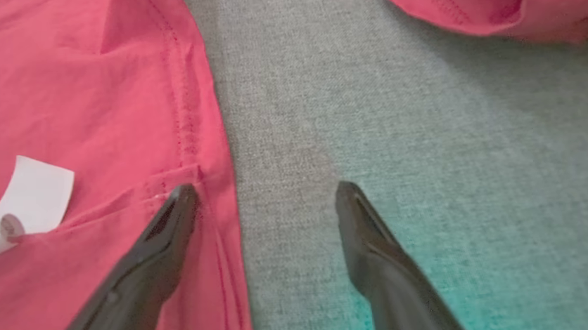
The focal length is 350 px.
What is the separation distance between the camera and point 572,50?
0.427 ft

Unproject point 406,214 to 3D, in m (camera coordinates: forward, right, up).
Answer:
(0.103, 0.032, -0.014)

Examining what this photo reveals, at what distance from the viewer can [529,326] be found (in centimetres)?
9.0

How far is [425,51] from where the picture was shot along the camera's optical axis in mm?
132

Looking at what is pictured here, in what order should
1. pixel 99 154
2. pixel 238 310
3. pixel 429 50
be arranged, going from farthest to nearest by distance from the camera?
1. pixel 429 50
2. pixel 99 154
3. pixel 238 310

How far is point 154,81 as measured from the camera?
122 millimetres

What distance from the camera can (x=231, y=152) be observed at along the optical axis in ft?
0.37

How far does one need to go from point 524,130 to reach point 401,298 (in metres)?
0.08

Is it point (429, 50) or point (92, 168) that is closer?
point (92, 168)

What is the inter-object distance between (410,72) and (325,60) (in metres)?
0.03

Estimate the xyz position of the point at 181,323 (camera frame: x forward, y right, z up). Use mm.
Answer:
(87, -29, -41)

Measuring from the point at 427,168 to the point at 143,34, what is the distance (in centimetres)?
11.5

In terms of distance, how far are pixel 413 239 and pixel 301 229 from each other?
0.03 m

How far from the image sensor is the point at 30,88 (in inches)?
4.98

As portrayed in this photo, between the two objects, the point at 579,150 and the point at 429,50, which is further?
the point at 429,50

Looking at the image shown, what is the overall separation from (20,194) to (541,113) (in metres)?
0.17

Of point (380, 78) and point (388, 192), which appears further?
point (380, 78)

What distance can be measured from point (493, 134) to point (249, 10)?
106mm

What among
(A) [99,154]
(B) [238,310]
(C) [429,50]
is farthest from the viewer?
(C) [429,50]

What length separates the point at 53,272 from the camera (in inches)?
3.54

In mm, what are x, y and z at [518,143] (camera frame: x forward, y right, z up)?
(113, 69, 7)

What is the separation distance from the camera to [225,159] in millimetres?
108

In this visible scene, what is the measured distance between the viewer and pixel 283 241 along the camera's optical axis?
10.0 cm
